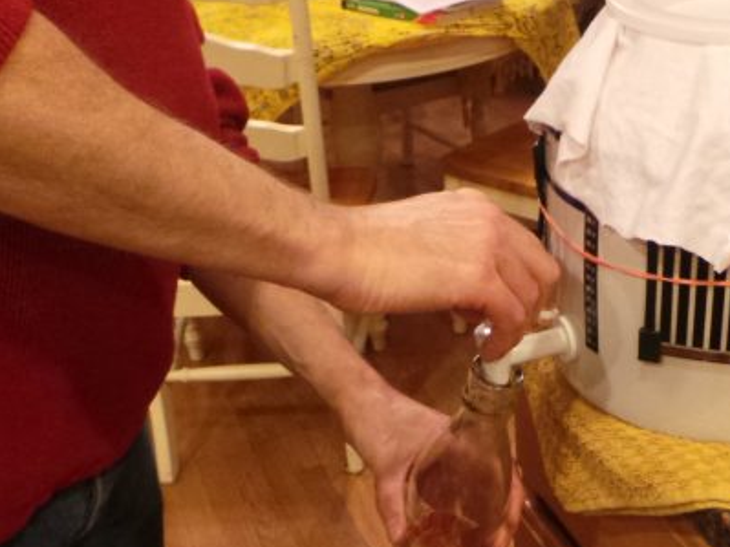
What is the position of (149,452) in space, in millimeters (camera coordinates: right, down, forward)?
(-179, 150, 930)

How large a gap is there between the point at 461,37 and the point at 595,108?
4.92 feet

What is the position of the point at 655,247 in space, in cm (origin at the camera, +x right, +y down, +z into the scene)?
(16, -1, 59)

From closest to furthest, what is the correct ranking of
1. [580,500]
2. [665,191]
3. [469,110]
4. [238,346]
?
[665,191] → [580,500] → [238,346] → [469,110]

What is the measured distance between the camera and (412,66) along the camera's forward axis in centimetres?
204

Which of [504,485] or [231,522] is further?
[231,522]

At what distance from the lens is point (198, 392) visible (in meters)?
2.38

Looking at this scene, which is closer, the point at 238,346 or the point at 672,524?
the point at 672,524

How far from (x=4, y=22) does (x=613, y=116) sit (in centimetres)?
32

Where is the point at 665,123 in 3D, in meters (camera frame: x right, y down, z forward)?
(0.16, -0.08, 0.58)

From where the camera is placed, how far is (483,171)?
211 centimetres

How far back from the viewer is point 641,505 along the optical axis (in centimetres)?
64

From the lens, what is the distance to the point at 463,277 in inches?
22.7

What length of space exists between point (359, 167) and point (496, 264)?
177 cm

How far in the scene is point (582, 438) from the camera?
27.0 inches

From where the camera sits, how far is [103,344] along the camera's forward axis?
26.7 inches

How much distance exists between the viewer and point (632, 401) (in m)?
0.66

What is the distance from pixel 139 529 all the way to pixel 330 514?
1116 millimetres

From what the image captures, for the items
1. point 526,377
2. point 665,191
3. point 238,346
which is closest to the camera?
point 665,191

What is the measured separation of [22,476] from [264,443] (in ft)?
5.09

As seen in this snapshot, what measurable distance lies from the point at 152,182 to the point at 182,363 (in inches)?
77.7

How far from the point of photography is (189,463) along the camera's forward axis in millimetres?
2137

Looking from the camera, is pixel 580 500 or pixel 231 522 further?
pixel 231 522
